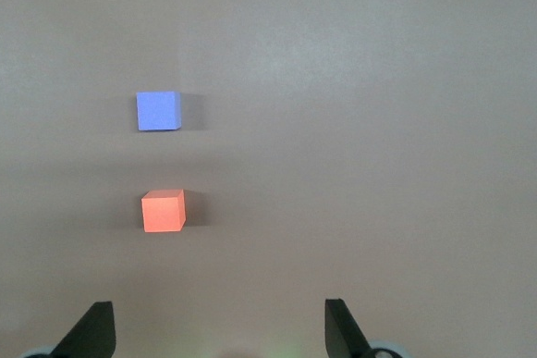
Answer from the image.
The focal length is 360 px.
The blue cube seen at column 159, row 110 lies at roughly 0.567 metres from the camera.
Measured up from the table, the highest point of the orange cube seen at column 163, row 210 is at 0.060 metres.
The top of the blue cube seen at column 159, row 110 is 0.060 metres above the table.
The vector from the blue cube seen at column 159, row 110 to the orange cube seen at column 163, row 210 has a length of 0.166 metres.
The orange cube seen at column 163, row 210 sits 0.603 metres from the camera.
